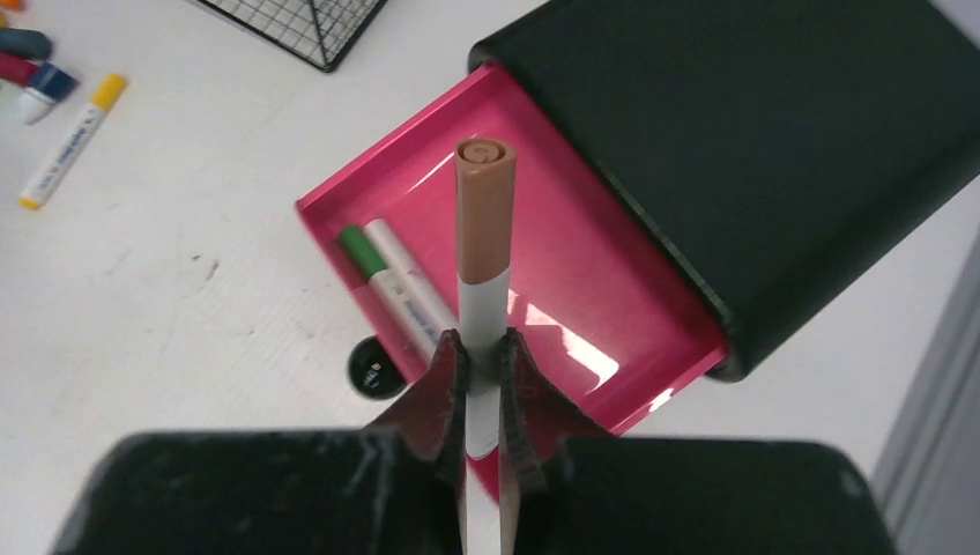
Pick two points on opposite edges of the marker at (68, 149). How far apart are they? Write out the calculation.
True size ≈ 12.2 cm
Edge pixels: (27, 207), (121, 77)
Size in the image = √((121 − 27)² + (207 − 77)²) = 160 px
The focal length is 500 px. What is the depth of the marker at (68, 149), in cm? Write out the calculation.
Depth = focal length × true size ÷ size in the image = 500 × 12.2 ÷ 160 = 38.1 cm
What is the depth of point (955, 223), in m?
0.42
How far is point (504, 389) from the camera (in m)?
0.10
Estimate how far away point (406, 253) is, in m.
0.25
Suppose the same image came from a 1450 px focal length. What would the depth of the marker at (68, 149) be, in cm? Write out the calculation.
Depth = focal length × true size ÷ size in the image = 1450 × 12.2 ÷ 160 = 110.6 cm
